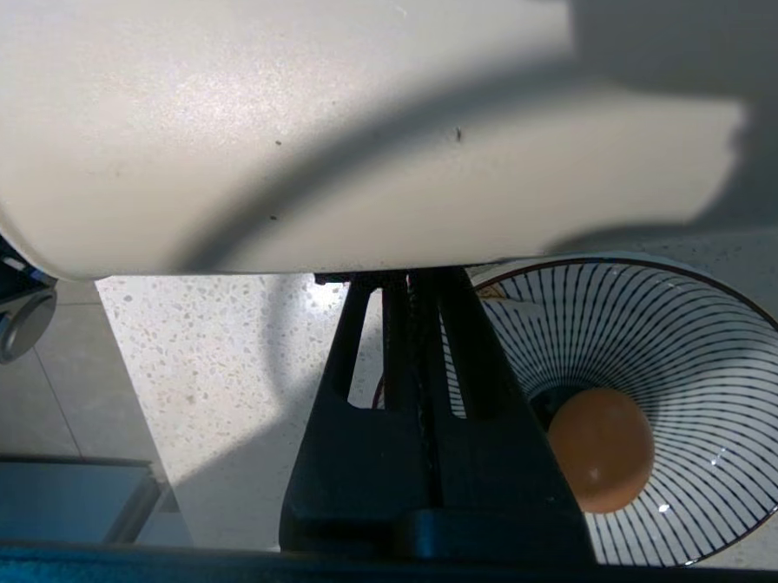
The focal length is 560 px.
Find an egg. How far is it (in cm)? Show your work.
Position in the image: (602, 438)
Opposite edges: (578, 393), (631, 500)
Span in the image = sqrt((631 - 578)^2 + (500 - 393)^2) = 119 px
Actual span: about 4.4 cm
Distance from the camera = focal length * actual span / span in the image = 560 * 4.4 / 119 = 20.7 cm
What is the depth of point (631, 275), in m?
0.205
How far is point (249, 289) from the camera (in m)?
0.271
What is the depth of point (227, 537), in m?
0.366
